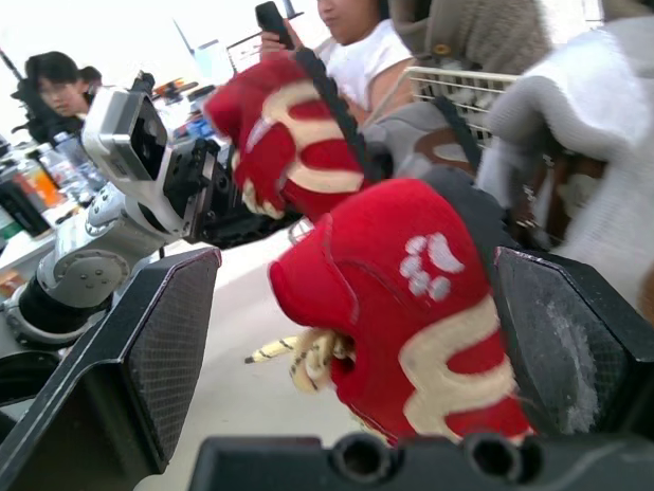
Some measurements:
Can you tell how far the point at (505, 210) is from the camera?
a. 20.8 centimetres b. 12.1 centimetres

b

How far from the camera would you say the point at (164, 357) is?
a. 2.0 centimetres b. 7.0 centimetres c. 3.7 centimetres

b

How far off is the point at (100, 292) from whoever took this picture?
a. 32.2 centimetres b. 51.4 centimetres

a

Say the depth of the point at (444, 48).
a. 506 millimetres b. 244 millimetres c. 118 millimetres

b

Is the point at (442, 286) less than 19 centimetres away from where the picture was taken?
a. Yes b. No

a

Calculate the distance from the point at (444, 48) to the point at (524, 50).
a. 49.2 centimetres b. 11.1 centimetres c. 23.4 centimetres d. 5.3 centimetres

d

